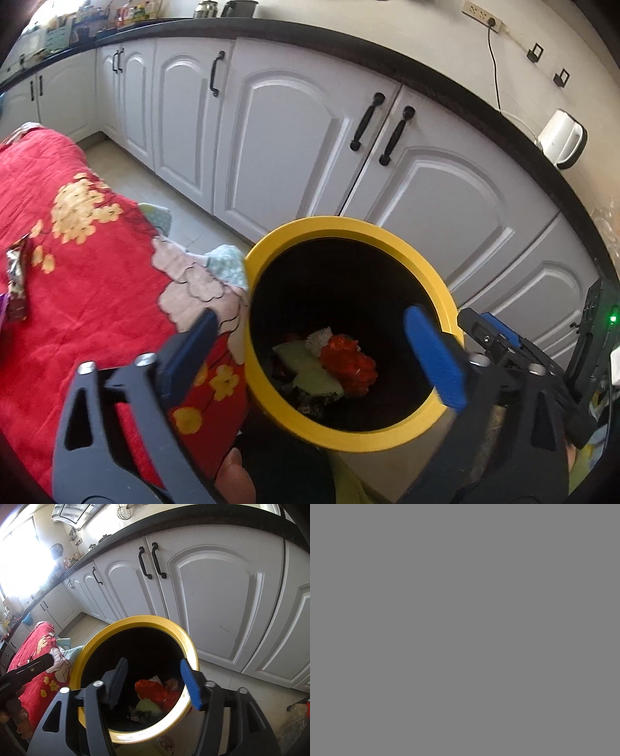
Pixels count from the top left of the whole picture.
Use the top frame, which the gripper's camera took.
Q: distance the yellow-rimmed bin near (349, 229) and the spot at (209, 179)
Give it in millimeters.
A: 573
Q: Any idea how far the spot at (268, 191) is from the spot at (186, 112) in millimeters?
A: 380
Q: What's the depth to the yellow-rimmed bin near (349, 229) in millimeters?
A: 307
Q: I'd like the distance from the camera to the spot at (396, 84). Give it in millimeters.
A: 322
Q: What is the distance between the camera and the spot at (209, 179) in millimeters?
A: 697
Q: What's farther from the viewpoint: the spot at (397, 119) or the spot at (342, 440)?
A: spot at (397, 119)
